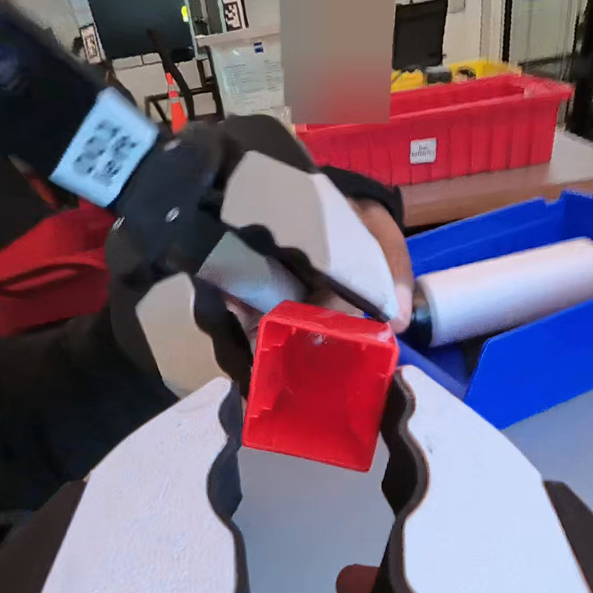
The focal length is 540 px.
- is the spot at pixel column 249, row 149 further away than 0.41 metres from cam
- No.
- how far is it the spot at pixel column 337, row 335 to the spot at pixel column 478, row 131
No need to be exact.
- 0.86 metres.
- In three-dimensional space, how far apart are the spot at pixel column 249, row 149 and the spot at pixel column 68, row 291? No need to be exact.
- 0.76 metres.
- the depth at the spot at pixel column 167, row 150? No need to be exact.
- 0.25 metres.
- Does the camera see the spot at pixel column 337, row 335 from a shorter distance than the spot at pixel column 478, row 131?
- Yes.
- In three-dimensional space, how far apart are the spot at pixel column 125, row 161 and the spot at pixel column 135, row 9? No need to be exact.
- 6.00 metres.
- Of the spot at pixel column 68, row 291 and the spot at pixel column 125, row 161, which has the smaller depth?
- The spot at pixel column 125, row 161.
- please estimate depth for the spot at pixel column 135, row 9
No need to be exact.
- 5.61 metres.
